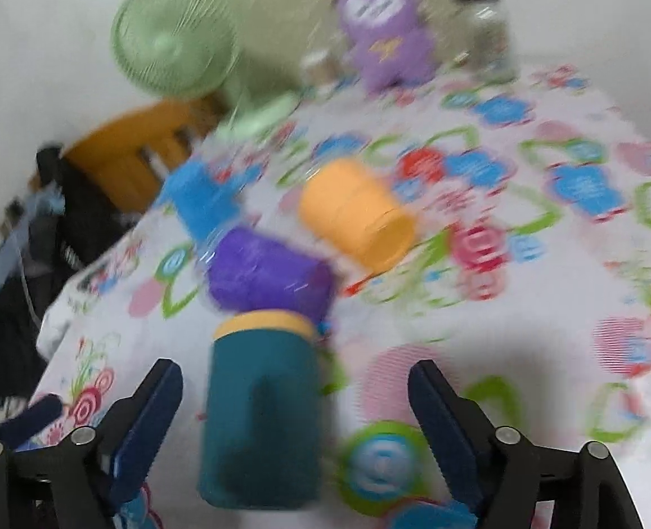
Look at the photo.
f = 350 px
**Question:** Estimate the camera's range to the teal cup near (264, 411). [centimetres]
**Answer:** 15.7cm

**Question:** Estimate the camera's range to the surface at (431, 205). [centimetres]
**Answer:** 29.1cm

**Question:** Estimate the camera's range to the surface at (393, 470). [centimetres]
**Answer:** 16.2cm

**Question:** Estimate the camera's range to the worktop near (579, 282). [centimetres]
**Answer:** 19.1cm

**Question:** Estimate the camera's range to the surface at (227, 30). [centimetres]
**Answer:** 40.7cm

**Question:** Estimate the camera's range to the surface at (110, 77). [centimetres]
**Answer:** 65.7cm

